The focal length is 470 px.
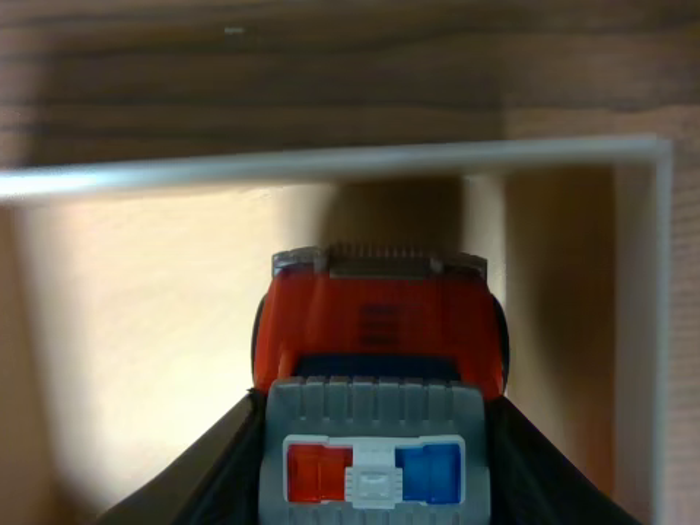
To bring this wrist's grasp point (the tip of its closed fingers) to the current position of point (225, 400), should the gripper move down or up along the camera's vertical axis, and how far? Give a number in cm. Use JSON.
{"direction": "down", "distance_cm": 2.0}

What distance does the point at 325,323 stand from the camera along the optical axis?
0.323 ft

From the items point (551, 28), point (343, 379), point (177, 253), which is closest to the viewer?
point (343, 379)

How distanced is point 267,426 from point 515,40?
14.7cm

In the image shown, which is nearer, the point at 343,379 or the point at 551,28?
the point at 343,379

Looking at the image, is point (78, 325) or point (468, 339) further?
point (78, 325)

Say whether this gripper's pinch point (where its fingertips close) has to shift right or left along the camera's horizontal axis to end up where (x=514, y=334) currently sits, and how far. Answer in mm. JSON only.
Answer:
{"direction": "right", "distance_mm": 57}

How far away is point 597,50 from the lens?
15.6cm

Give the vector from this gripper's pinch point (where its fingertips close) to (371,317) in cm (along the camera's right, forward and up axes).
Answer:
(0.0, 0.3, 2.3)

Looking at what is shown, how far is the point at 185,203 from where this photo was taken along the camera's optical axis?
178 millimetres

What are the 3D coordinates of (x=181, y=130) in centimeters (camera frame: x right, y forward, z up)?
(-6.1, 17.5, 4.8)

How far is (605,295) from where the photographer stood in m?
0.168

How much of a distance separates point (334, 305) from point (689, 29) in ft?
0.508

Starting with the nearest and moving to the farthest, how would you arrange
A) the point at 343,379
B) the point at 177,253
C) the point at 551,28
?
the point at 343,379 → the point at 551,28 → the point at 177,253

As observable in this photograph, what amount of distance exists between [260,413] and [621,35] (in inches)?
6.49

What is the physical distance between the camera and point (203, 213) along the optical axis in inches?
7.01

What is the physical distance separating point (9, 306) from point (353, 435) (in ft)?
0.563

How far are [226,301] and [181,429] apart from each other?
0.057 m

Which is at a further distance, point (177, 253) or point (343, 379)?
point (177, 253)

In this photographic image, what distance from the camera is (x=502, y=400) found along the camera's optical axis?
0.088 m

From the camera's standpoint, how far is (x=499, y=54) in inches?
6.28

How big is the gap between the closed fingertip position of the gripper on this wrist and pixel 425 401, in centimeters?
2.0

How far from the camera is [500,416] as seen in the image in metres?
0.080

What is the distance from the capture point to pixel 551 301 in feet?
0.558

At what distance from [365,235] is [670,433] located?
138 millimetres

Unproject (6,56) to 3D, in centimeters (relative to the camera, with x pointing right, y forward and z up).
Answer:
(-12.5, 17.7, 7.6)

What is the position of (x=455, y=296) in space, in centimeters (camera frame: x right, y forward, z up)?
(2.2, 9.9, -0.7)
